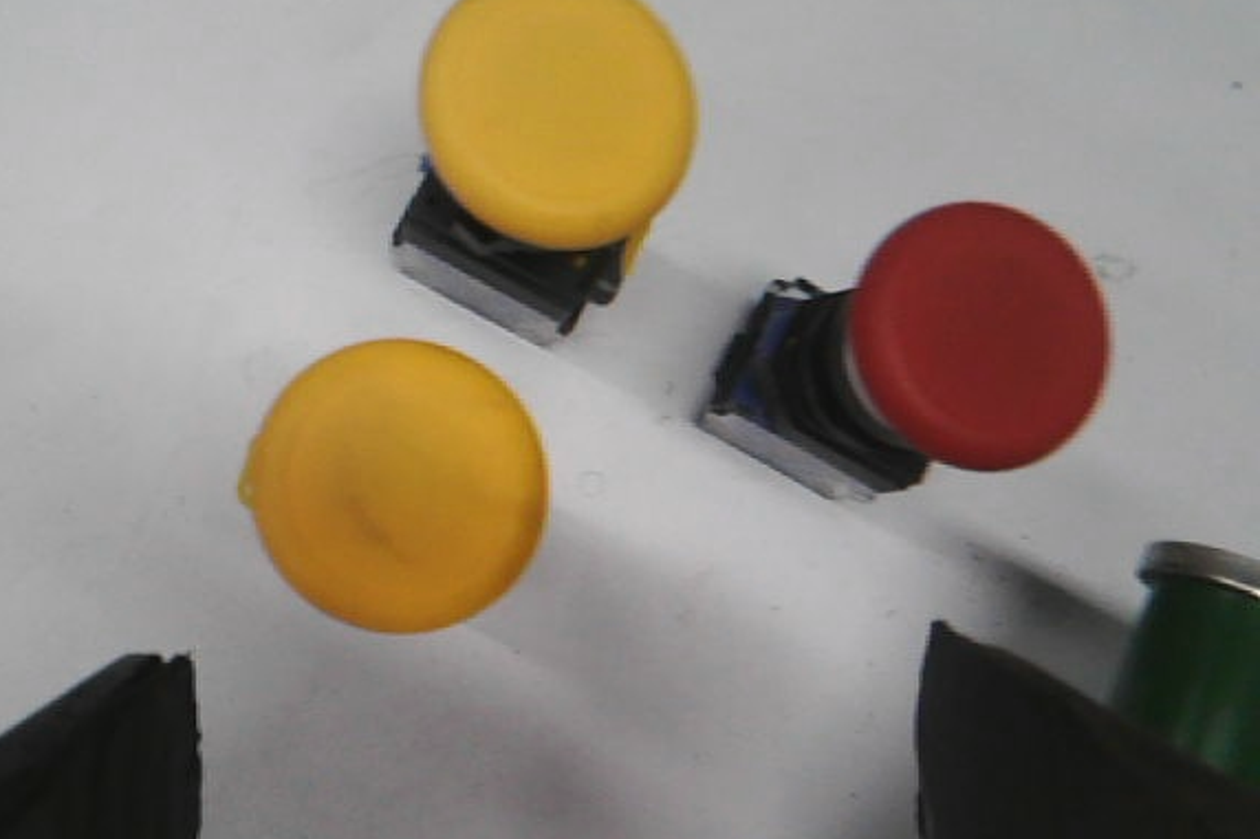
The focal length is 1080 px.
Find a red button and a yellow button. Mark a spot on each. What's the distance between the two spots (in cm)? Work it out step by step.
Red button: at (979, 322), depth ≈ 15.3 cm
Yellow button: at (395, 467), depth ≈ 13.9 cm
Offset in the image plane ≈ 8.3 cm
Depth offset = 15.3 − 13.9 = 1.4 cm
Distance = √(offset in the image plane² + depth offset²) = √(8.3² + 1.4²) = 8.4 cm
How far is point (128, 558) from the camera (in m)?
0.203
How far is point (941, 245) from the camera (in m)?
0.154
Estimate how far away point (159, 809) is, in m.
0.103
